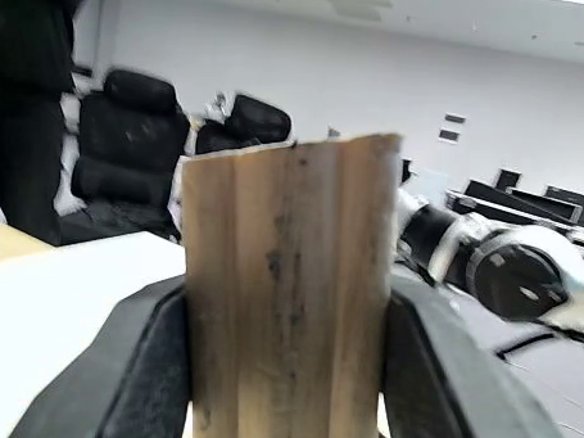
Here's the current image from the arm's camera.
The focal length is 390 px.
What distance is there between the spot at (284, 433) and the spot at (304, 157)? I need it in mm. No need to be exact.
56 mm
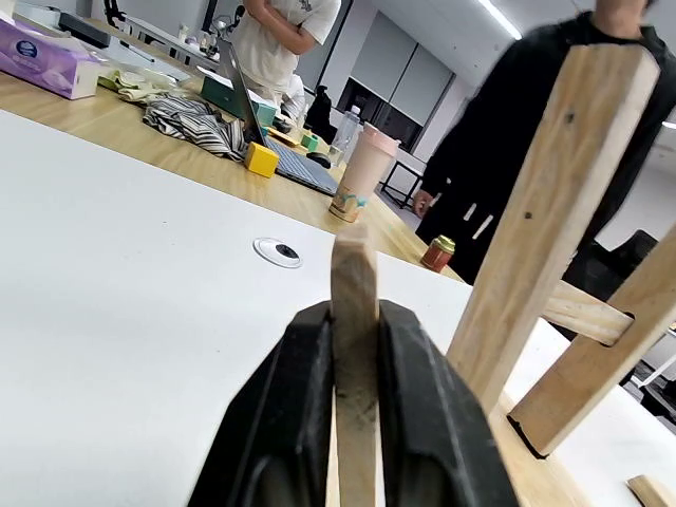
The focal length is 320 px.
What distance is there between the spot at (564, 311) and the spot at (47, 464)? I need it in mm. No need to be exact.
273 mm
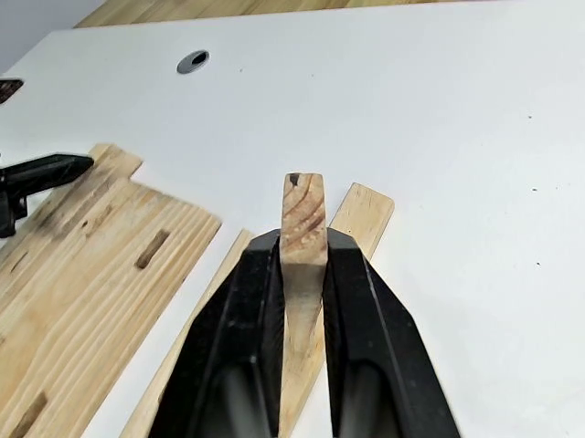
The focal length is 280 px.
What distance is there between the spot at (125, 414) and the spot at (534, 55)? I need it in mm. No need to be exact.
458 mm
